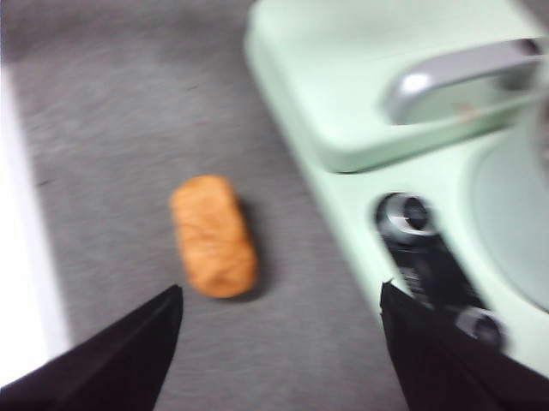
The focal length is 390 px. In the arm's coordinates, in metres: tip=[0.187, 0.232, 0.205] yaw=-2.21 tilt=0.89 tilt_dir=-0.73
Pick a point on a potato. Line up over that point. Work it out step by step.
Potato: at (214, 236)
Where the gripper would land: (252, 366)
Offset right in the image ≈ -0.033 m
Offset up in the image ≈ 0.079 m
Image right, in the arm's axes = (cos(yaw), sin(yaw)) = (cos(-2.21), sin(-2.21)) = (-0.597, -0.803)
Image up, in the arm's axes = (-sin(yaw), cos(yaw)) = (0.803, -0.597)
Move = offset right × image right + offset up × image up = -0.033 × (-0.597, -0.803) + 0.079 × (0.803, -0.597) = (0.083, -0.021) m
Target = tip + move = (0.187, 0.232) + (0.083, -0.021) = (0.270, 0.211) m
Distance to move = √(0.083² + (-0.021)²) = 0.086 m
Lined up before moving (within 0.02 m)? 0.086 ≥ 0.02, so no
